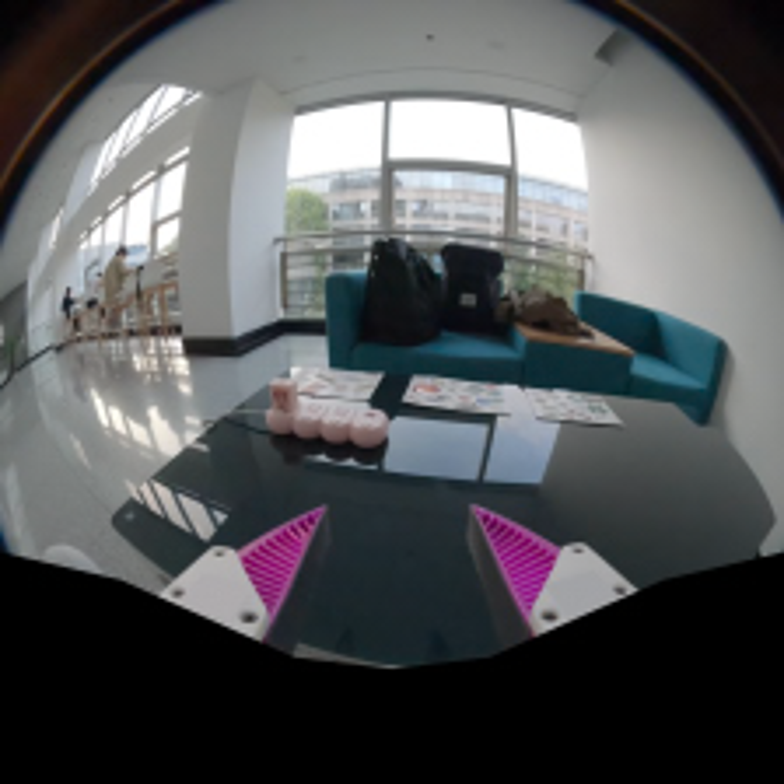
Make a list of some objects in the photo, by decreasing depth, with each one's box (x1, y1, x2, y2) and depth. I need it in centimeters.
black backpack: [441, 242, 504, 332]; 130.6 cm
brown bag: [497, 287, 592, 336]; 100.4 cm
teal sofa: [326, 270, 525, 385]; 100.3 cm
black backpack: [364, 238, 441, 346]; 99.6 cm
wooden side table: [514, 322, 634, 396]; 89.9 cm
printed paper sheet: [290, 368, 382, 399]; 66.3 cm
printed paper sheet: [402, 374, 511, 413]; 63.4 cm
printed paper sheet: [525, 388, 623, 427]; 56.7 cm
pink caterpillar-shaped object: [266, 378, 388, 448]; 46.1 cm

